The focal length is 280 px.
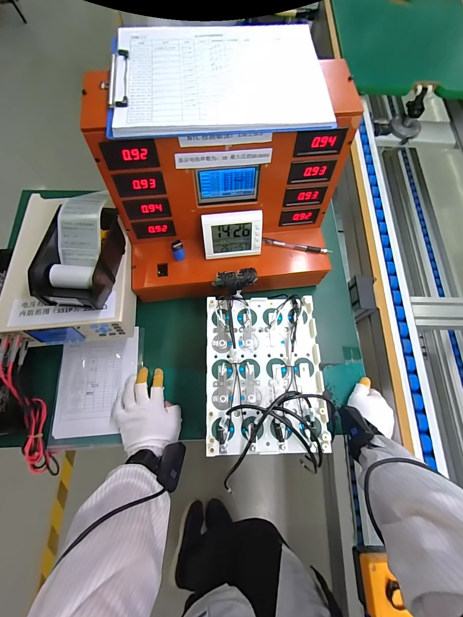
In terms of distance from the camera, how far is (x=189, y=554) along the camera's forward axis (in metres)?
0.971

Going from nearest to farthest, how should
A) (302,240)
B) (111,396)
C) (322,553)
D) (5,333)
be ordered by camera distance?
(5,333) < (111,396) < (302,240) < (322,553)

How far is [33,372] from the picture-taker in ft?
1.867

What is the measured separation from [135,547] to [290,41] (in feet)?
2.340

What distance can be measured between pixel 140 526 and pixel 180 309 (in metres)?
0.384

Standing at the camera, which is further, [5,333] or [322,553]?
[322,553]

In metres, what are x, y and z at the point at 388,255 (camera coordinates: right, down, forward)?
(0.381, -0.129, 0.673)

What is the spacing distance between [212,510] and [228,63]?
1377mm

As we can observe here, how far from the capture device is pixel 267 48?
1.403 feet

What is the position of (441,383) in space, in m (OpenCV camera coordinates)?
(0.755, 0.268, 0.997)

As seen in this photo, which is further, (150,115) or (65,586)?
(150,115)

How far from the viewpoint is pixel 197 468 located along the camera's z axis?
3.742 ft

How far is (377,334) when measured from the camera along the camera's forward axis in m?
0.607

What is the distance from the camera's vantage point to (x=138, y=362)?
579mm

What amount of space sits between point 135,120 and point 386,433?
0.670 m

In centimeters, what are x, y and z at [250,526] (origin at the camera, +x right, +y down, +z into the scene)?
(5.9, 69.0, 88.0)

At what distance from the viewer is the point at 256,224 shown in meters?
0.517

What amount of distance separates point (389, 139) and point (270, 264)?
30.04 inches

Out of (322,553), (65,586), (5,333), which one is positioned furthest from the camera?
(322,553)

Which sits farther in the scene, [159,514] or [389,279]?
[389,279]

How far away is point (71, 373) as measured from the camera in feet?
1.855

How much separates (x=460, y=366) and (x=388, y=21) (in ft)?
4.892

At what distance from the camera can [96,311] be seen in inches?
19.03
